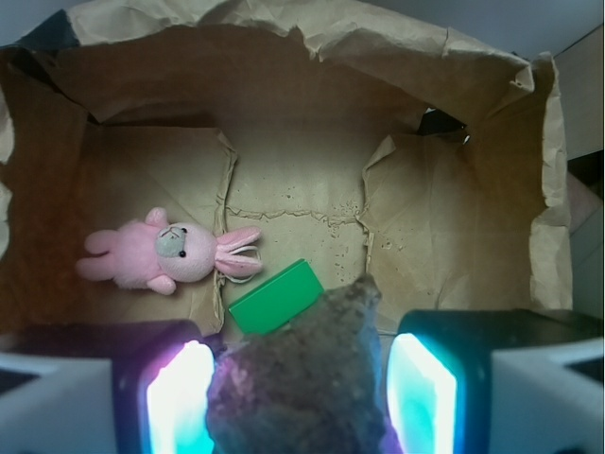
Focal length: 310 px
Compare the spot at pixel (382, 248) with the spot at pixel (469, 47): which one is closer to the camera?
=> The spot at pixel (469, 47)
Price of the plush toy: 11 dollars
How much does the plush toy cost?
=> 11 dollars
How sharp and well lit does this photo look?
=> It is fairly dim, with the nearest parts blurry and bright bluish glows near the bottom.
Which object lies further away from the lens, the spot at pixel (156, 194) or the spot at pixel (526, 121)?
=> The spot at pixel (156, 194)
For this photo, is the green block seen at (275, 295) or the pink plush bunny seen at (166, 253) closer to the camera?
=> The pink plush bunny
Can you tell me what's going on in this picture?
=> A gripper with glowing fingers is holding a rough, dark grey object over an open, worn cardboard box that has a pink plush toy and a green block inside.
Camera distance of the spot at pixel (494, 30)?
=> About 0.196 m
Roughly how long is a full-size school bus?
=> A full-size school bus is roughly 11 to 14 metres long.
